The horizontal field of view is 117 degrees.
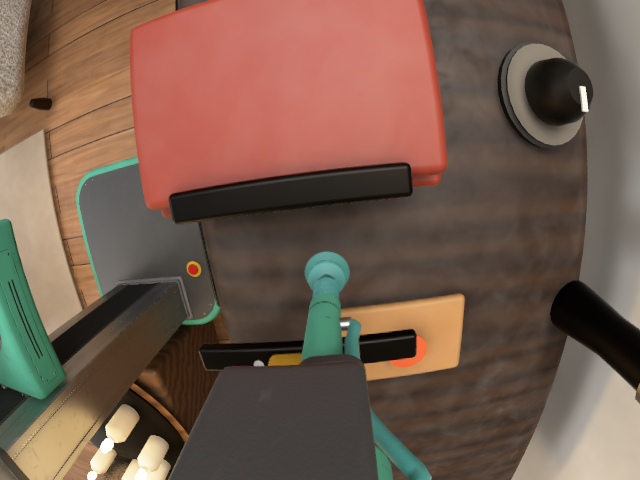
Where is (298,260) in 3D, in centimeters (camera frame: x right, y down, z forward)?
(-2.2, 2.1, 31.5)

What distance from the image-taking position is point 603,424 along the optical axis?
363mm

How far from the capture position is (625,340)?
19.6 cm

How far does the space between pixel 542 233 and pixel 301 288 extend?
0.281 m

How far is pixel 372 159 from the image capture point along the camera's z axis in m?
0.192

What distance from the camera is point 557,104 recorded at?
21.1cm

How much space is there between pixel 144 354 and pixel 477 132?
0.779m

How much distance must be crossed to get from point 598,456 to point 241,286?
0.768m

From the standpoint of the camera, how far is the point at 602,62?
12.69 inches

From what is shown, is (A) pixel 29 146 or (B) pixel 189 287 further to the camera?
(A) pixel 29 146

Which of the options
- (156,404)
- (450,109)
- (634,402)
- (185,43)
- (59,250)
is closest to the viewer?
(185,43)

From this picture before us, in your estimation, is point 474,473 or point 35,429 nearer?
point 35,429

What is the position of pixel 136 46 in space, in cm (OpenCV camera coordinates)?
(-13.6, -14.3, 17.4)

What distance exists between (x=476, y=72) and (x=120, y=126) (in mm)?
1236

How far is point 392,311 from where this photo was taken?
12.33 inches

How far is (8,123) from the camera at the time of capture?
3.260 ft

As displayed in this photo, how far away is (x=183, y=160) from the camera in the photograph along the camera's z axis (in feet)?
0.643

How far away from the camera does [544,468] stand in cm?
52.8

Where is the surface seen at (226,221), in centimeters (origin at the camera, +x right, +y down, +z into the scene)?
(-9.4, -1.9, 30.7)

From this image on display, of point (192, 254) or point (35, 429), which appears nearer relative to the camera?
point (35, 429)

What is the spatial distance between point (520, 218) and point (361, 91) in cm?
23.4

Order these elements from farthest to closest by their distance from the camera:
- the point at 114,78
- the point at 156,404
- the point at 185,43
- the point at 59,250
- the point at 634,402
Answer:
1. the point at 59,250
2. the point at 114,78
3. the point at 156,404
4. the point at 634,402
5. the point at 185,43

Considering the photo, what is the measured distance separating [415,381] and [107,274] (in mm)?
992
